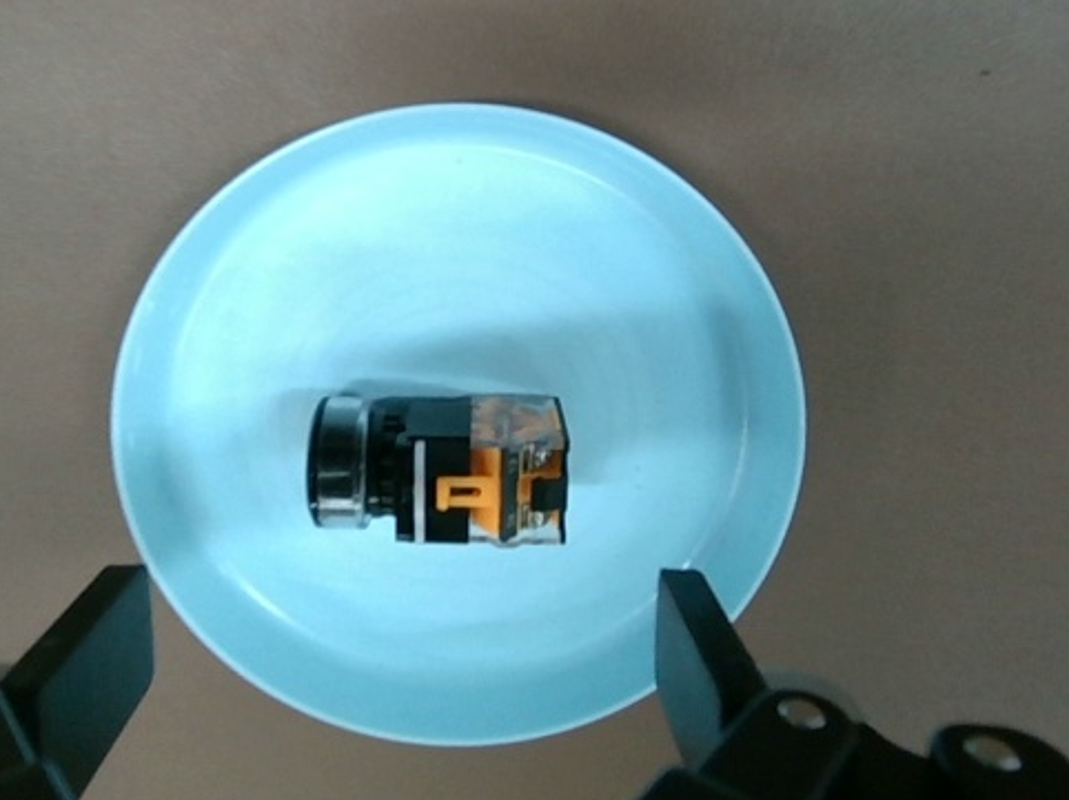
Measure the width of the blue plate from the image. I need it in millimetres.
183 millimetres
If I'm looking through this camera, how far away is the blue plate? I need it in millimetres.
229 millimetres
